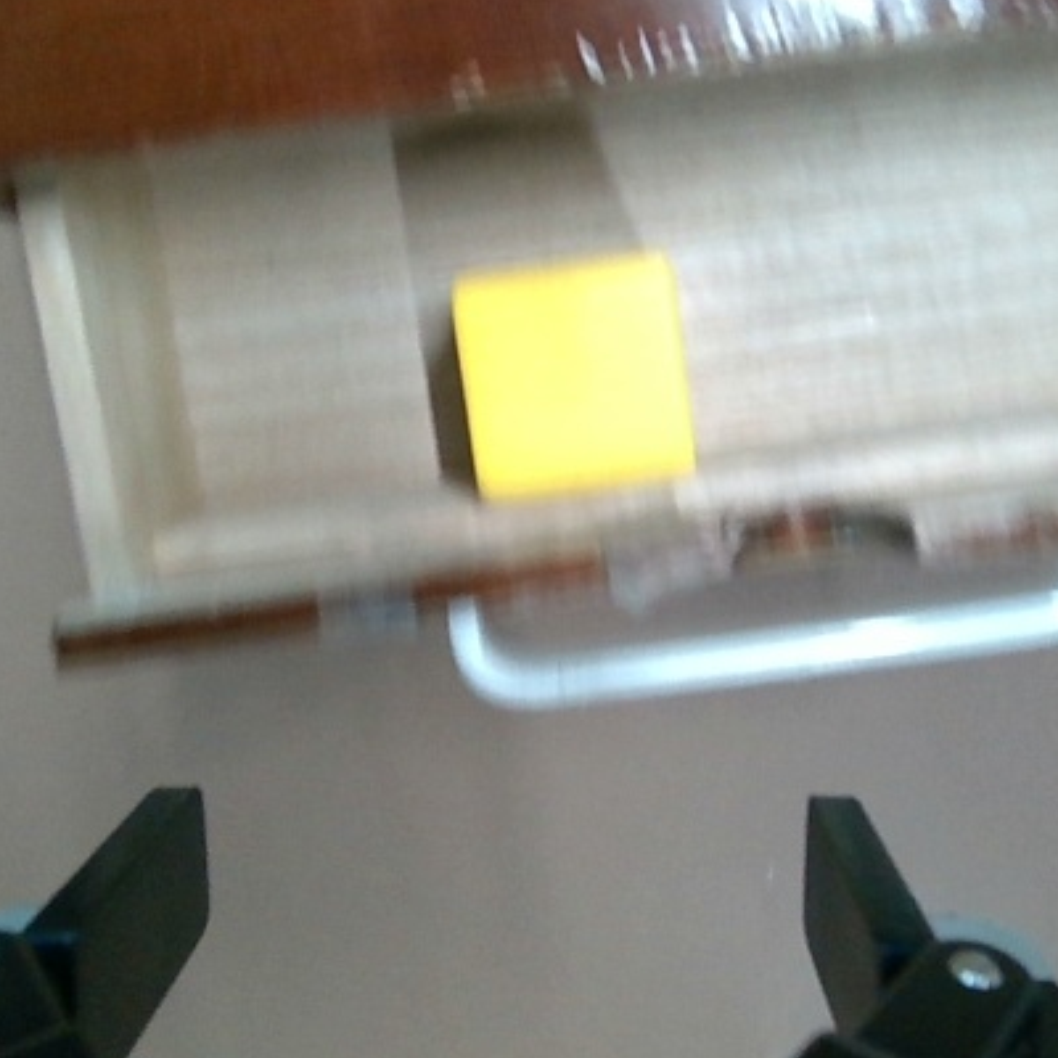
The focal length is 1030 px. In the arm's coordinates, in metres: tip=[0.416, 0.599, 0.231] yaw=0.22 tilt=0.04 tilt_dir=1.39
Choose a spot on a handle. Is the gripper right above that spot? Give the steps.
Handle: pixel (789, 644)
Going straight down, the gripper lands at: (530, 659)
Offset right in the image ≈ 0.065 m
Offset up in the image ≈ 0.002 m
Image right, in the arm's axes = (cos(yaw), sin(yaw)) = (cos(0.22), sin(0.22)) = (0.976, 0.218)
Image up, in the arm's axes = (-sin(yaw), cos(yaw)) = (-0.218, 0.976)
Move = offset right × image right + offset up × image up = 0.065 × (0.976, 0.218) + 0.002 × (-0.218, 0.976) = (0.063, 0.016) m
Goal = tip + move = (0.416, 0.599) + (0.063, 0.016) = (0.479, 0.615) m
Length of the move = √(0.063² + 0.016²) = 0.065 m
Lined up (within 0.02 m)? 0.065 ≥ 0.02, so no
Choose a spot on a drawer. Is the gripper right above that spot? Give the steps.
Drawer: pixel (972, 236)
Going straight down, the gripper lands at: (530, 659)
Offset right in the image ≈ 0.119 m
Offset up in the image ≈ 0.106 m
Image right, in the arm's axes = (cos(yaw), sin(yaw)) = (cos(0.22), sin(0.22)) = (0.976, 0.218)
Image up, in the arm's axes = (-sin(yaw), cos(yaw)) = (-0.218, 0.976)
Move = offset right × image right + offset up × image up = 0.119 × (0.976, 0.218) + 0.106 × (-0.218, 0.976) = (0.093, 0.129) m
Goal = tip + move = (0.416, 0.599) + (0.093, 0.129) = (0.509, 0.728) m
Length of the move = √(0.093² + 0.129²) = 0.159 m
Lined up (within 0.02 m)? 0.159 ≥ 0.02, so no
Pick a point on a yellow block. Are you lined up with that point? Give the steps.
Yellow block: pixel (572, 374)
Going straight down, the gripper lands at: (530, 659)
Offset right in the image ≈ 0.012 m
Offset up in the image ≈ 0.070 m
Image right, in the arm's axes = (cos(yaw), sin(yaw)) = (cos(0.22), sin(0.22)) = (0.976, 0.218)
Image up, in the arm's axes = (-sin(yaw), cos(yaw)) = (-0.218, 0.976)
Move = offset right × image right + offset up × image up = 0.012 × (0.976, 0.218) + 0.070 × (-0.218, 0.976) = (-0.004, 0.071) m
Goal = tip + move = (0.416, 0.599) + (-0.004, 0.071) = (0.412, 0.670) m
Length of the move = √((-0.004)² + 0.071²) = 0.071 m
Lined up (within 0.02 m)? 0.071 ≥ 0.02, so no
